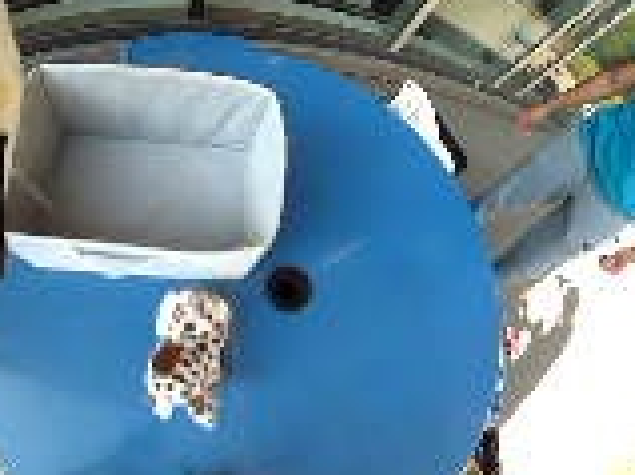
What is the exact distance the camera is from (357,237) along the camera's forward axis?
1.784 ft

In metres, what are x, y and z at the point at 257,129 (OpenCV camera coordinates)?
(-0.090, -0.166, 0.446)

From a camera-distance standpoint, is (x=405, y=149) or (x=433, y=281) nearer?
(x=433, y=281)

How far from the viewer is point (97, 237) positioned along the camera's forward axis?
36.6 cm

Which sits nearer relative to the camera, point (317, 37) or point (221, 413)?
point (221, 413)

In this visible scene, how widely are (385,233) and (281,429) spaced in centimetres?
38.4

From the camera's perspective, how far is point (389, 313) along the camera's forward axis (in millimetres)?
520

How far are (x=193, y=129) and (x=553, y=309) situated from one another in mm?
2959

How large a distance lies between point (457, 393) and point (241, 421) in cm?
42.3

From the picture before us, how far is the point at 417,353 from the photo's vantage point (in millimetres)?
518

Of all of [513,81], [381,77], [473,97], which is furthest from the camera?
[513,81]

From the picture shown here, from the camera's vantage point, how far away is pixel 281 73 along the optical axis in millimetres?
614

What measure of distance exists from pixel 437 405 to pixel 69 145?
78.9 centimetres

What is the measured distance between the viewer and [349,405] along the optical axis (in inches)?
17.25

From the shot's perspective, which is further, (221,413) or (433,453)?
(433,453)

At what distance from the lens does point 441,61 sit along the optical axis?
1992 millimetres

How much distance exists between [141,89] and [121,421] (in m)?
0.44

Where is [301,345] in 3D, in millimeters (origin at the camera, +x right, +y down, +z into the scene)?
(-24, 164, 441)

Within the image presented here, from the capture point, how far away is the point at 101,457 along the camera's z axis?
0.28 meters

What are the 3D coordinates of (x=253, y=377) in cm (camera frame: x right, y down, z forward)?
(-9.0, 19.9, 39.9)

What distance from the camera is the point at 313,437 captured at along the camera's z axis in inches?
15.75

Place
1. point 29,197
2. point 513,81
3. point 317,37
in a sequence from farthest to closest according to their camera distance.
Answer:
1. point 513,81
2. point 317,37
3. point 29,197

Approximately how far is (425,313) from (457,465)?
32.7 centimetres
